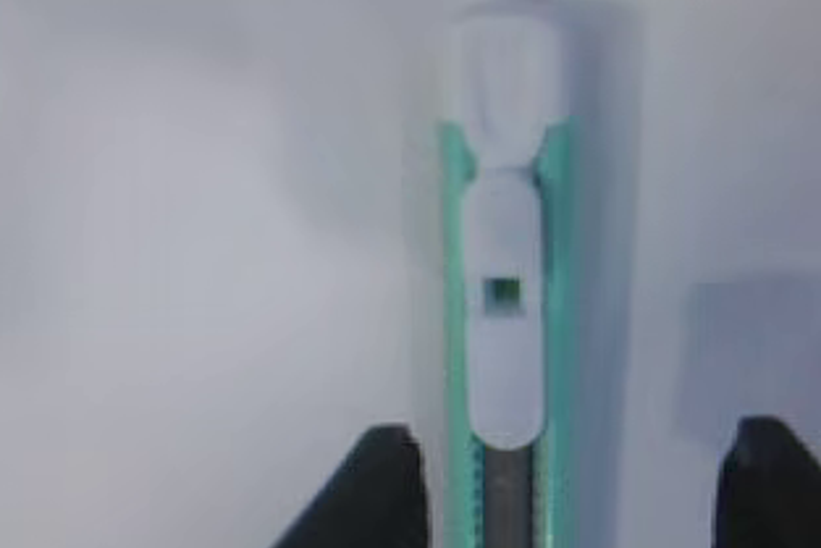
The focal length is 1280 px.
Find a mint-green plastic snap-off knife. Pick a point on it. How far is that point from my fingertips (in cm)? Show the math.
Where the fingertips would meet: at (561, 462), depth ~ 12.1 cm
Mint-green plastic snap-off knife: at (507, 148), depth ~ 14.5 cm
Forward = object depth - fingertip depth = 14.5 - 12.1 = 2.4 cm
Right of the fingertips ~ -0.6 cm
Down from the fingertips ~ -3.0 cm
Straight-line distance = sqrt(forward**2 + right**2 + down**2) = sqrt(2.4**2 + (-0.6)**2 + (-3.0)**2) = 3.9 cm
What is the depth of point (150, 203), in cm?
15.7
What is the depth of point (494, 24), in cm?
14.4
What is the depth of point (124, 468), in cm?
16.6
